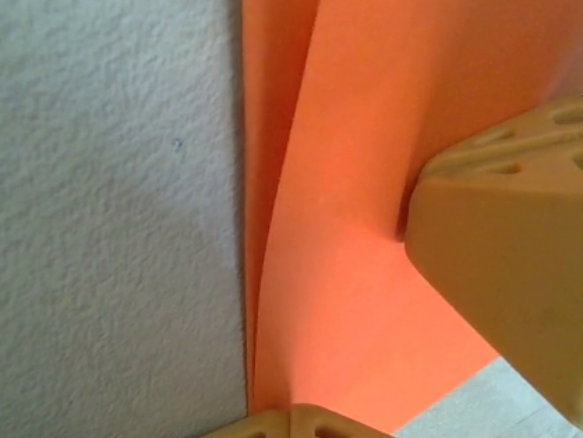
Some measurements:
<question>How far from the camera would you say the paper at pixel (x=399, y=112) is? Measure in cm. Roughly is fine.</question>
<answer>8 cm, roughly.</answer>
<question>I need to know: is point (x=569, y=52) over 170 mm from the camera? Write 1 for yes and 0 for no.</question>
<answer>0</answer>
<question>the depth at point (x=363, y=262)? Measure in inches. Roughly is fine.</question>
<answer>The camera is 3 in from point (x=363, y=262).</answer>
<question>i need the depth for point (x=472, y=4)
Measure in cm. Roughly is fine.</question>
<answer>Roughly 8 cm from the viewpoint.</answer>
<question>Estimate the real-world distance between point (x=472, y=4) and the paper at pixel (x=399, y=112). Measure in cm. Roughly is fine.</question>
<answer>My estimate is 2 cm.</answer>
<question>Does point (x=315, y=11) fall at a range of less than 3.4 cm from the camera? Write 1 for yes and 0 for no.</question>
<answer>0</answer>
